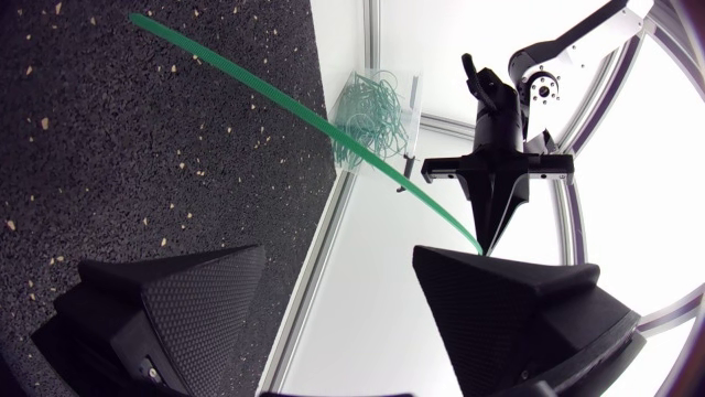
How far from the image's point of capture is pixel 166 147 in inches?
5.48

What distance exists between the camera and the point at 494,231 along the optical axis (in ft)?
0.572

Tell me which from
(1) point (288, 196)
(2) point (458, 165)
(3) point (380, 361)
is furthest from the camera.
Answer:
(3) point (380, 361)

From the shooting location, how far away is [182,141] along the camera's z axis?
0.152m

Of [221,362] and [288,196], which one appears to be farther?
[288,196]

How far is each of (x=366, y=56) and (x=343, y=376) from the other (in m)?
0.852

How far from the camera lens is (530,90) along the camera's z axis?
195 mm

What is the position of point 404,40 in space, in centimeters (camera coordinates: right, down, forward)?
(18.1, -42.2, 62.1)

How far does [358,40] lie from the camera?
0.562 m

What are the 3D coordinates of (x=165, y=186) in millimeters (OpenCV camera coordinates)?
(-124, 1, 145)

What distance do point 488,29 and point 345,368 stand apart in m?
0.933

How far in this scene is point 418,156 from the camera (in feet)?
2.568

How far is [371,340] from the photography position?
0.506 metres

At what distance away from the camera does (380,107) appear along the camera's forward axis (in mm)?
476

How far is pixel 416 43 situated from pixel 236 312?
753mm

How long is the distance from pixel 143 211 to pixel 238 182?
11.2cm

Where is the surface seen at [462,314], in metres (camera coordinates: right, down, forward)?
(0.037, 0.040, 0.063)

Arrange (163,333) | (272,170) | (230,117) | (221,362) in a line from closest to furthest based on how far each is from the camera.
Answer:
(163,333) → (221,362) → (230,117) → (272,170)

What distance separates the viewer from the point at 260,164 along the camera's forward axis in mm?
268

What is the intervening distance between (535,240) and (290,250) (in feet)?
2.293

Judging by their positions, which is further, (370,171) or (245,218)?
(370,171)

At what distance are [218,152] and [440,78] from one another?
2.331 ft
